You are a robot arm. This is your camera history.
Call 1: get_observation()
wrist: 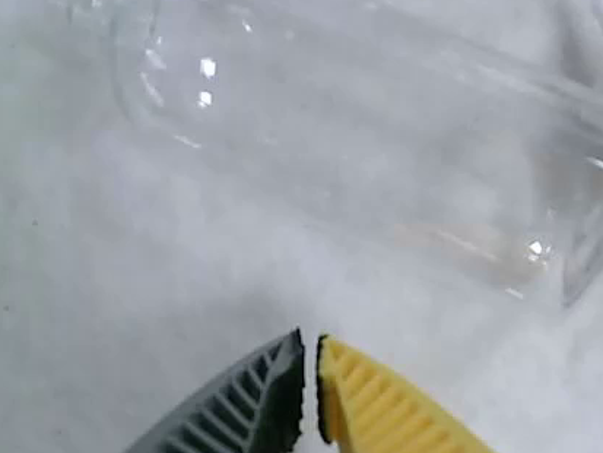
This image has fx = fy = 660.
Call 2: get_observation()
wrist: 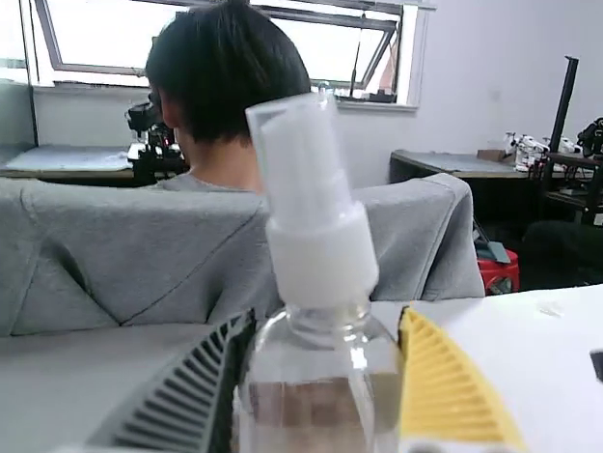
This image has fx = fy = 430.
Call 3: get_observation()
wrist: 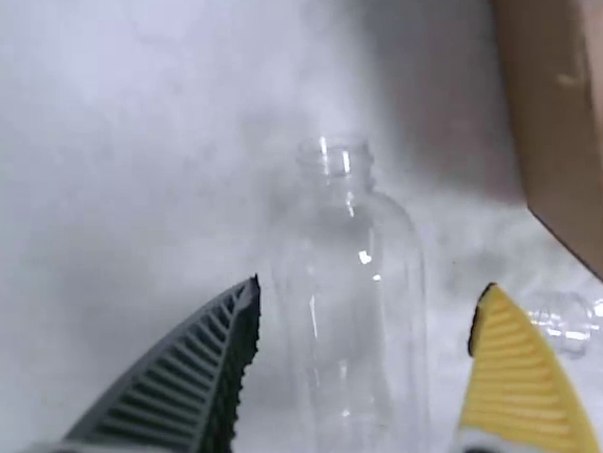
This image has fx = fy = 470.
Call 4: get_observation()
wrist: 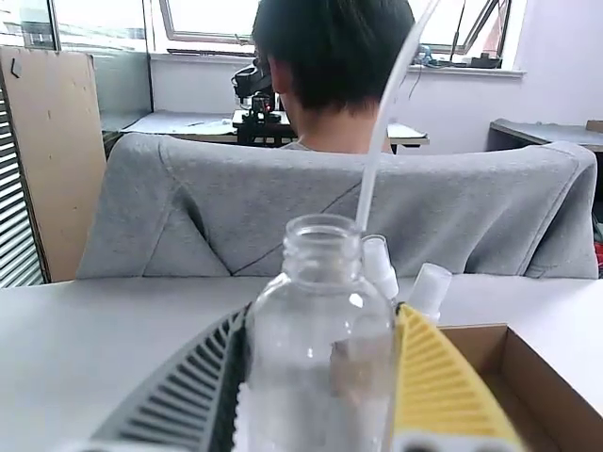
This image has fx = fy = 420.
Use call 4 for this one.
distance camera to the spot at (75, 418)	32.3 centimetres
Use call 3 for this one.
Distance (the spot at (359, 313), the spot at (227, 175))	6.5 centimetres
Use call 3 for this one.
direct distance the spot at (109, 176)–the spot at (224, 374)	7.9 centimetres
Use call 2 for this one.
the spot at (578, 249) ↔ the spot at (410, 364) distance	167.5 centimetres
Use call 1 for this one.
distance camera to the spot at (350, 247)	14.3 centimetres
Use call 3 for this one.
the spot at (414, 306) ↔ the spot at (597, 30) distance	9.8 centimetres
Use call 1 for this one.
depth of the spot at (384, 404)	10.7 centimetres
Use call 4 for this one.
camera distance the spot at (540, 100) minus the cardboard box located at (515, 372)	191.8 centimetres
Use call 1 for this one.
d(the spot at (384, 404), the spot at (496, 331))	4.0 centimetres
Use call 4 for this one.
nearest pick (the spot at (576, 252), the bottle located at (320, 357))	The bottle located at (320, 357)
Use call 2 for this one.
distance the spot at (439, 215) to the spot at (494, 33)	230.9 centimetres
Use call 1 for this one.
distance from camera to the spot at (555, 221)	13.7 centimetres
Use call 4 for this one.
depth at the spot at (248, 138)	112.5 centimetres
